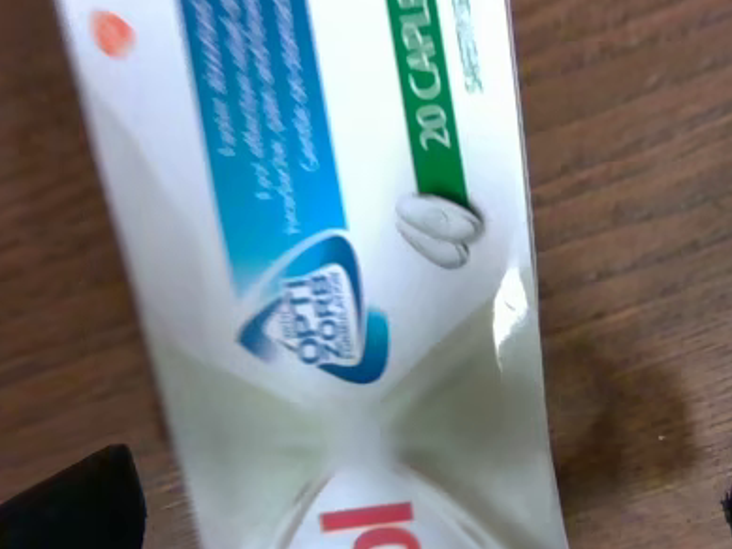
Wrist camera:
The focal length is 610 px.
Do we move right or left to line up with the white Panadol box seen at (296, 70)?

left

